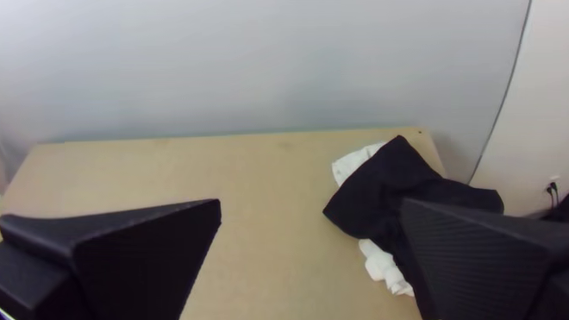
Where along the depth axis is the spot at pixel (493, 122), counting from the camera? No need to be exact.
Its depth is about 71 cm.

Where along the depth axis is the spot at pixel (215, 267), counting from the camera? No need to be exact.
Its depth is about 45 cm.

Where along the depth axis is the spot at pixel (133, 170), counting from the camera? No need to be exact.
Its depth is about 62 cm.

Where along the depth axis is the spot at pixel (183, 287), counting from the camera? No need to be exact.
Its depth is about 8 cm.

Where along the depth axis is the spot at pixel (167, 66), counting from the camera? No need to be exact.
Its depth is about 61 cm.

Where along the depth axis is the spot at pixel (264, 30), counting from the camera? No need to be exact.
Its depth is about 55 cm.

